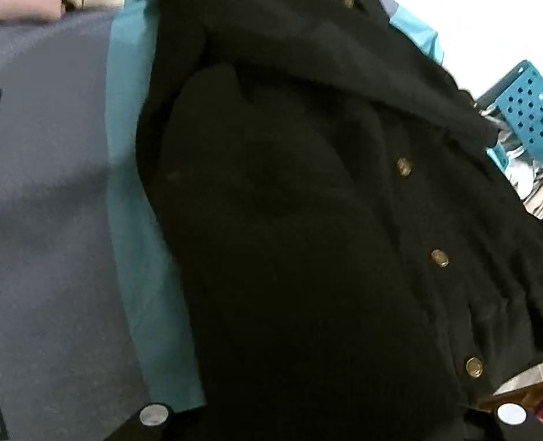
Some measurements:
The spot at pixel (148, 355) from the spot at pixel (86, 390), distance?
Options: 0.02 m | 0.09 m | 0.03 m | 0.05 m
0.03 m
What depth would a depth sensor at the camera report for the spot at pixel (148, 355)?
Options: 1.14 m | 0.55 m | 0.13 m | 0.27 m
0.13 m
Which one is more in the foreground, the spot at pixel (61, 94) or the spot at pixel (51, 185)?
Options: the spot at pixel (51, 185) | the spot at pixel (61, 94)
the spot at pixel (51, 185)
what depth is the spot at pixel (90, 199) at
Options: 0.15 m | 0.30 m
0.15 m
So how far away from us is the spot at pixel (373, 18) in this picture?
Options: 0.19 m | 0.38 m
0.38 m
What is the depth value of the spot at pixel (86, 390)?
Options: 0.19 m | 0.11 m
0.11 m
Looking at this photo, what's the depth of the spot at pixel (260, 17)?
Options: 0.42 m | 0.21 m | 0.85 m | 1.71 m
0.21 m
